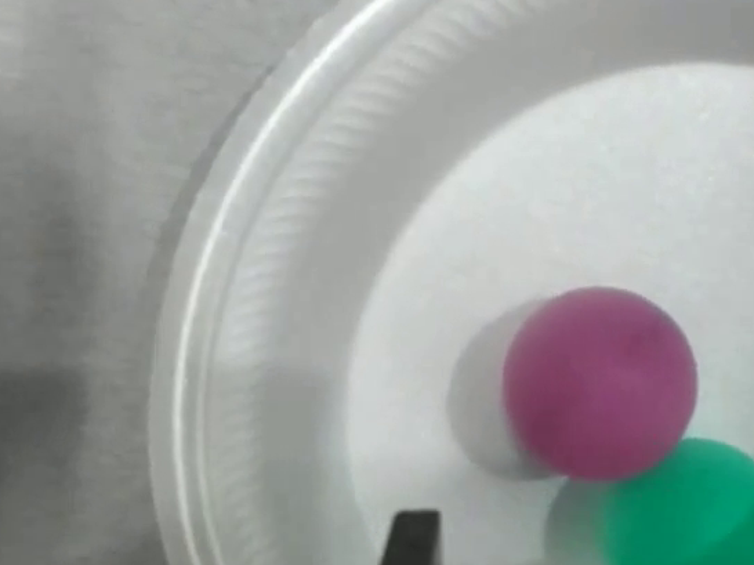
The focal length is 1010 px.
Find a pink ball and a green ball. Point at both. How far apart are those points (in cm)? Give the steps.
Pink ball: at (598, 365), depth ≈ 19.3 cm
Green ball: at (696, 527), depth ≈ 20.9 cm
Difference across the image ≈ 3.9 cm
Depth difference = 20.9 - 19.3 = 1.6 cm
Distance = √(difference across the image² + depth difference²) = √(3.9² + 1.6²) = 4.2 cm
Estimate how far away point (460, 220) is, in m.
0.22
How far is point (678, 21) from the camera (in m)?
0.21
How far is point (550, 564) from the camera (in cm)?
24.0
